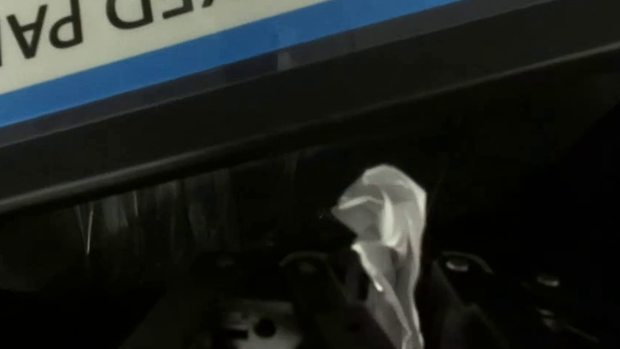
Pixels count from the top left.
- Which has more distance from the camera: pixel (x=266, y=142) or pixel (x=37, y=236)?
= pixel (x=37, y=236)
- Can you tell me whether pixel (x=130, y=262) or pixel (x=153, y=85) is closer to the camera?
= pixel (x=153, y=85)
- What is the direct line distance between pixel (x=557, y=65) and pixel (x=96, y=98) (cm)? A rough figure will do.
= 14
